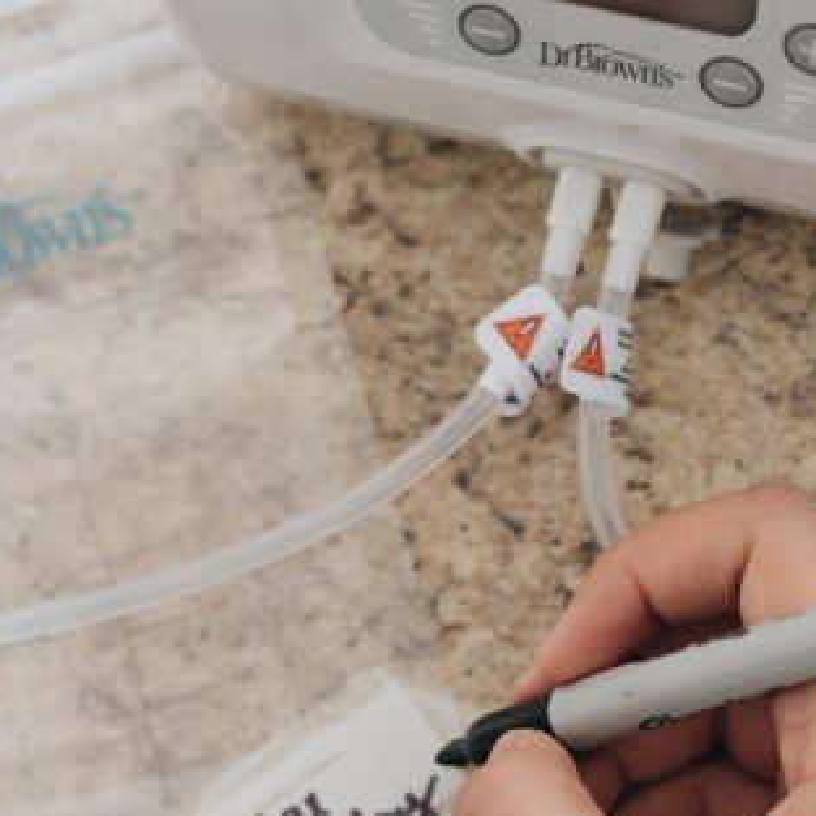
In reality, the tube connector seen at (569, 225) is 12 millimetres wide.
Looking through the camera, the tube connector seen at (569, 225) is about 753 millimetres away.
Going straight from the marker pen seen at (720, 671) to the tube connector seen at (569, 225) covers 156 millimetres.
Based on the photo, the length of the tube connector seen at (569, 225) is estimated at 32 millimetres.
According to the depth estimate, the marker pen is 654 millimetres from the camera.
